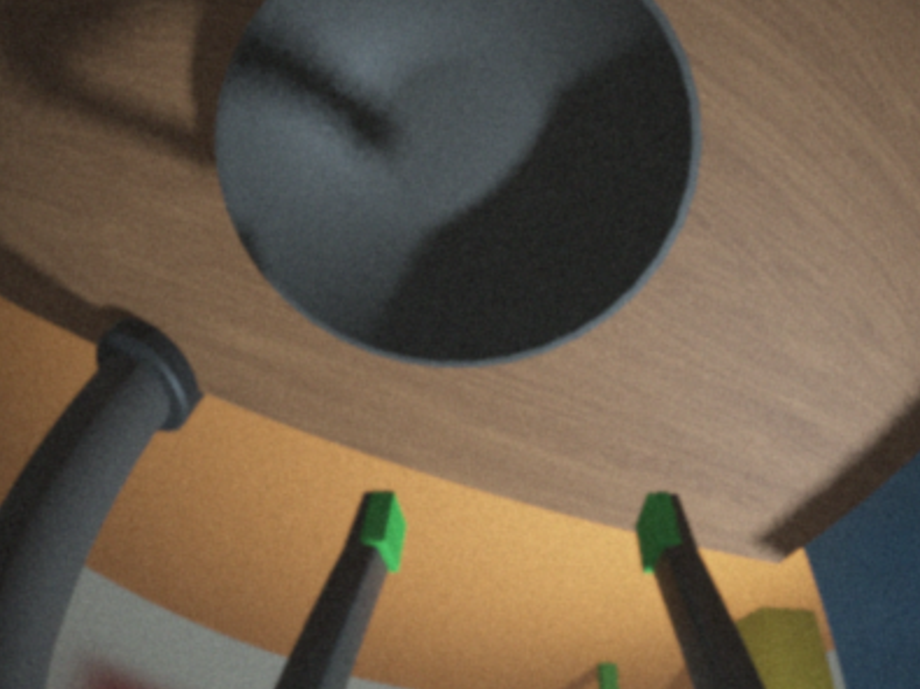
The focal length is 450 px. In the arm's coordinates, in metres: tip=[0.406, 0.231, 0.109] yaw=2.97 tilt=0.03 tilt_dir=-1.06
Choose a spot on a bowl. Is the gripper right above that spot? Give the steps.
Bowl: pixel (457, 150)
Spot straight below the gripper: (526, 304)
Offset right in the picture ≈ -0.028 m
Offset up in the picture ≈ 0.075 m
Picture right, in the arm's axes = (cos(yaw), sin(yaw)) = (cos(2.97), sin(2.97)) = (-0.985, 0.171)
Picture up, in the arm's axes = (-sin(yaw), cos(yaw)) = (-0.171, -0.985)
Move = offset right * picture right + offset up * picture up = -0.028 * (-0.985, 0.171) + 0.075 * (-0.171, -0.985) = (0.015, -0.079) m
Target = tip + move = (0.406, 0.231) + (0.015, -0.079) = (0.421, 0.152) m
Length of the move = sqrt(0.015^2 + (-0.079)^2) = 0.080 m
Lined up (within 0.02 m)? 0.080 >= 0.02, so no
